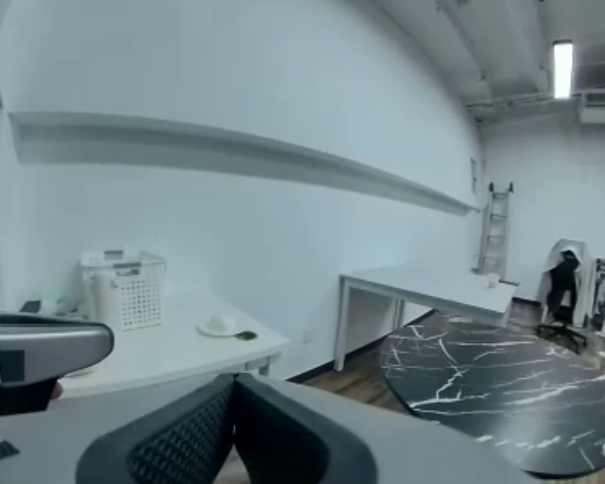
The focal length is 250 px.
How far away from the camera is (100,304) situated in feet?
1.59

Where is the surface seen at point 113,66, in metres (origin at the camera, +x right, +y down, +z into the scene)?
(-0.635, -0.656, 0.607)

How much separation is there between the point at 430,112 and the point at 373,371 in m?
2.50

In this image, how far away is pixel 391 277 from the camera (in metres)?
1.70

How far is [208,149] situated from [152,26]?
0.58 meters

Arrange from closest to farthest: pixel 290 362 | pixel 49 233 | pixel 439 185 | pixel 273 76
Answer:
pixel 49 233
pixel 273 76
pixel 290 362
pixel 439 185

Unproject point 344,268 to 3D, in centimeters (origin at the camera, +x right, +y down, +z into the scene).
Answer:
(29.3, 18.6, 175.2)

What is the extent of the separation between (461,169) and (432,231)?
1109 millimetres

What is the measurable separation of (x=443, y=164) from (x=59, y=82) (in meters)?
3.18

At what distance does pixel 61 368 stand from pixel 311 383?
5.844 feet

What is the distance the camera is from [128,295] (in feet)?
1.86

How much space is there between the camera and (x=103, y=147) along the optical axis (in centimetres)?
72.6

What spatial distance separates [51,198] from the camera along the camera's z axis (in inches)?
23.88

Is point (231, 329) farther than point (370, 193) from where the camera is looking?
No

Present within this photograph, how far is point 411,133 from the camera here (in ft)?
6.69

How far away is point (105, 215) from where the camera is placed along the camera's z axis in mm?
757

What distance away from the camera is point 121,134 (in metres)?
0.77

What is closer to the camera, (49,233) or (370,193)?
(49,233)

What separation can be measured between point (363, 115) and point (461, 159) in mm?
2368

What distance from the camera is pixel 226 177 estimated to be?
111.0 centimetres

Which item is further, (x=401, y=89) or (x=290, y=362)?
(x=401, y=89)

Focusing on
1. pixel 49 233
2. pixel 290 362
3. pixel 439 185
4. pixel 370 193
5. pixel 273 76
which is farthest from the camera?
pixel 439 185

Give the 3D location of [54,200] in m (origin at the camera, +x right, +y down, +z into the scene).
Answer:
(-0.899, -0.168, 0.616)
